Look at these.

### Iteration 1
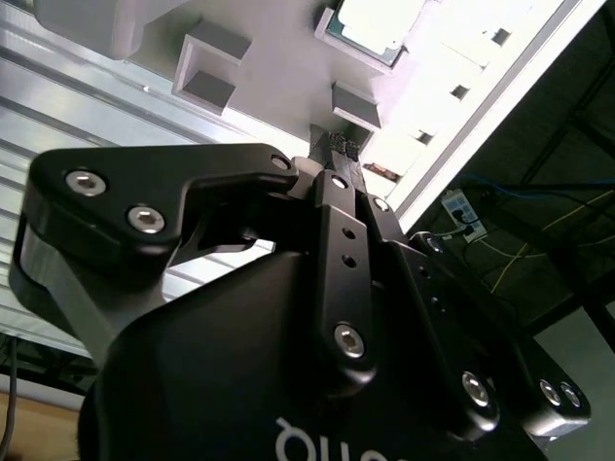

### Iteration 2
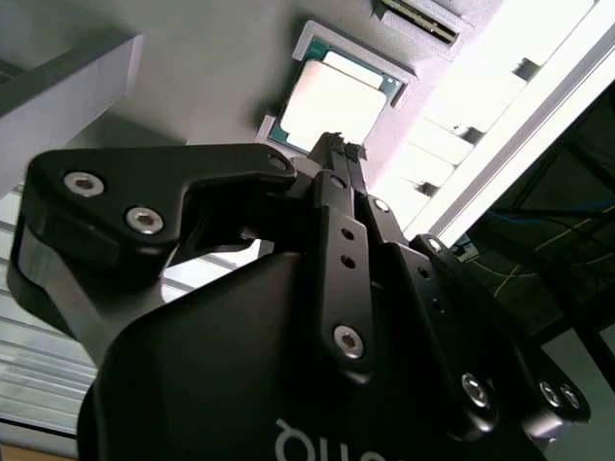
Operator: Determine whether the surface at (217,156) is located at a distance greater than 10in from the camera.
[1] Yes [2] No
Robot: 2
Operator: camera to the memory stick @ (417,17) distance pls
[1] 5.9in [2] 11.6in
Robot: 1
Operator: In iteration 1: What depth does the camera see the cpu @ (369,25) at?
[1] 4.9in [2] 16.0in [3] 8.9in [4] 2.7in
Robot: 3
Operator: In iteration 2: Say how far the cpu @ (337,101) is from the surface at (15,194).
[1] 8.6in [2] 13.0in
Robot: 1
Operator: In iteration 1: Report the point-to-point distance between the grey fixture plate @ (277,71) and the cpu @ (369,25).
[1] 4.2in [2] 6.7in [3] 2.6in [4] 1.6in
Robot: 3
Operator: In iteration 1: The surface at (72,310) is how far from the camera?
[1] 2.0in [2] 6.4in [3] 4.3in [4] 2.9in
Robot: 4
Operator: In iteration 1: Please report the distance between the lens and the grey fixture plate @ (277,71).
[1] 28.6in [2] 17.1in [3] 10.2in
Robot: 3
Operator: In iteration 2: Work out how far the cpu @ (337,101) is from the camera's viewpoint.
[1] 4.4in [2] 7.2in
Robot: 2
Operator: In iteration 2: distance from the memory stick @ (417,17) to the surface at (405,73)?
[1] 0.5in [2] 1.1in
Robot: 2
